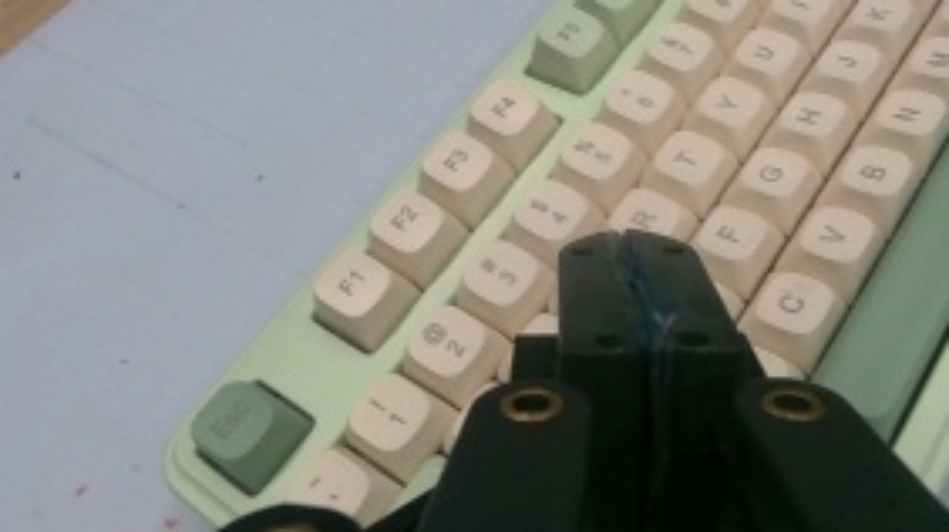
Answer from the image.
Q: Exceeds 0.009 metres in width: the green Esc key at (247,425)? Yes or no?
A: Yes.
